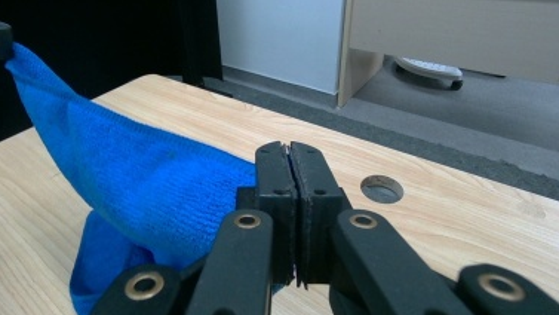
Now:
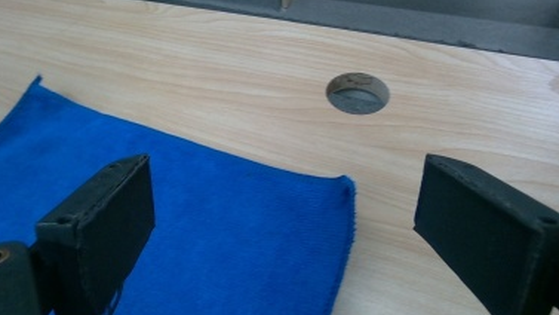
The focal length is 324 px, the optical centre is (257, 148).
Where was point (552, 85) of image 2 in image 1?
[519, 206]
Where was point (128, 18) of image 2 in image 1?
[232, 113]
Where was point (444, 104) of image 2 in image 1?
[439, 206]
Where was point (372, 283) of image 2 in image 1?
hidden
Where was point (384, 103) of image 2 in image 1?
[399, 198]
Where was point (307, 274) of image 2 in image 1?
hidden
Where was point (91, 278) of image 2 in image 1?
on the gripper
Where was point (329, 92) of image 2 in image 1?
[363, 185]
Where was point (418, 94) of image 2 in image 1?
[423, 196]
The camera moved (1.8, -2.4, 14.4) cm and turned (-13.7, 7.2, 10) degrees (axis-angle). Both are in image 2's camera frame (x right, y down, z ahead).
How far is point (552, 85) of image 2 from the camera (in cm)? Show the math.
Same point in image 1: (519, 206)
Lens distortion: small
With the camera's turn undone = (519, 206) rotated by (13.7, -7.2, -10) degrees = (457, 88)
Parallax in x = 457 - 552 = -95 px
Pixels from centre = 457 - 257 = 200 px
Depth = (focal length × move right - pixels from centre × move ahead) / parallax = (324 × 1.8 - 200 × 14.4) / (-95) = (583.2 - 2880) / (-95) = -2296.8 / (-95) = 24.2 cm
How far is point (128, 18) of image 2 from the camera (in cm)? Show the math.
Same point in image 1: (232, 113)
Lens distortion: small
With the camera's turn undone = (232, 113) rotated by (13.7, -7.2, -10) degrees = (175, 39)
Parallax in x = 175 - 128 = 47 px
Pixels from centre = 175 - 257 = -82 px
Depth = (focal length × move right - pixels from centre × move ahead) / parallax = (324 × 1.8 - (-82) × 14.4) / 47 = (583.2 - (-1180.8)) / 47 = 1764 / 47 = 37.5 cm
